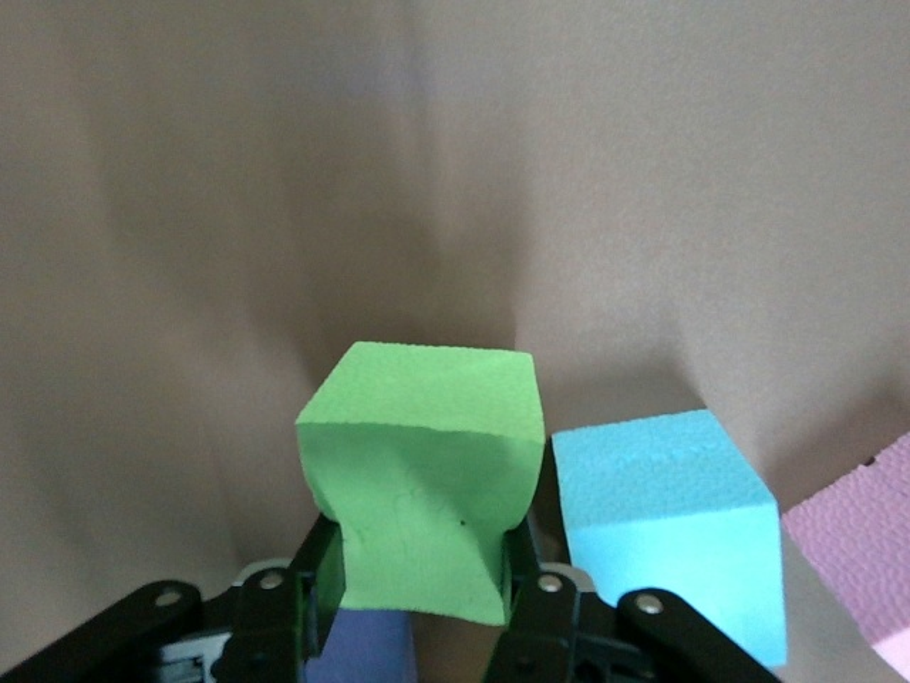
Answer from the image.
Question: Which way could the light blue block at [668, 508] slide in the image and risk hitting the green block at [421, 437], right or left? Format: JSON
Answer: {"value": "left"}

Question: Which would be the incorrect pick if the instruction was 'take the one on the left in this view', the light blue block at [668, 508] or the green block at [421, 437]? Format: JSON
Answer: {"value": "the light blue block"}

